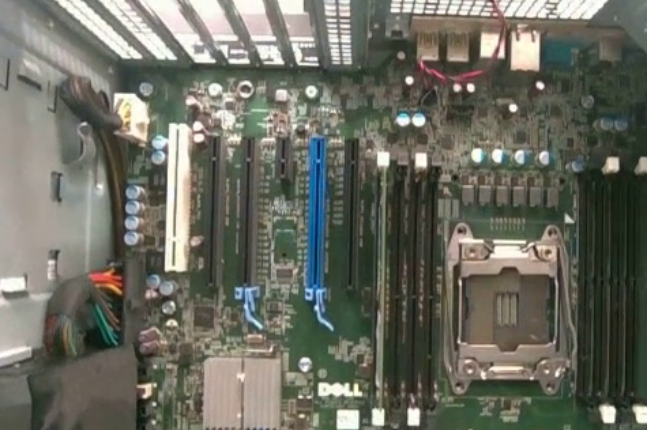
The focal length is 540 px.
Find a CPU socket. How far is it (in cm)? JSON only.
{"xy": [508, 325], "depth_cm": 32.4}
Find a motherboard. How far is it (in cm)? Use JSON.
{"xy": [397, 260], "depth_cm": 32.4}
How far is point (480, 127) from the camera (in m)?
0.329
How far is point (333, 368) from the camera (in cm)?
32.3
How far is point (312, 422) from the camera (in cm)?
32.2
